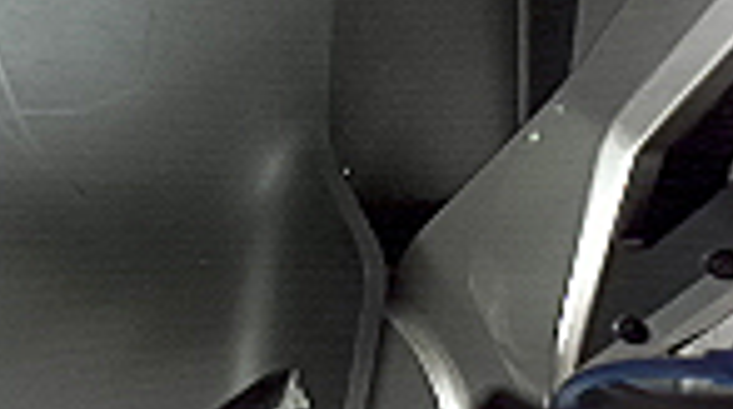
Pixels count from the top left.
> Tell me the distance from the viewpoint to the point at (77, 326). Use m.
0.147 metres
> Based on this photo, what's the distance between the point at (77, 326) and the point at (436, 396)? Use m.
0.127 metres
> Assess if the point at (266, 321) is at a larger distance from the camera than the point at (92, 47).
yes
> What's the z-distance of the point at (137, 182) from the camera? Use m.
0.153 metres
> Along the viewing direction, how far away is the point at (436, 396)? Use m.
0.160 metres
